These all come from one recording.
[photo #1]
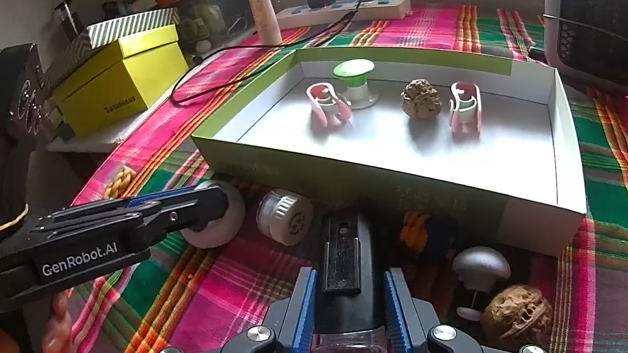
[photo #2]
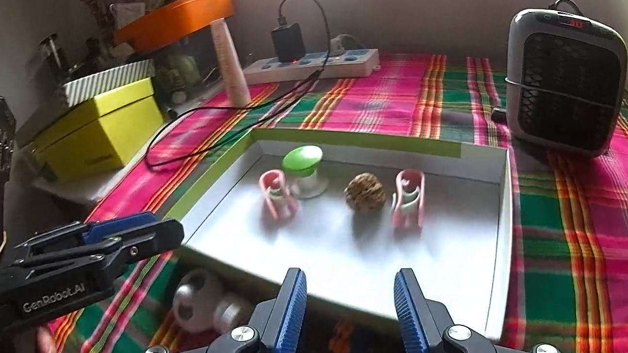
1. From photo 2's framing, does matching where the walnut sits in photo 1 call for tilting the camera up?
no
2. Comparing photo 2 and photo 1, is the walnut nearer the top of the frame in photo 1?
yes
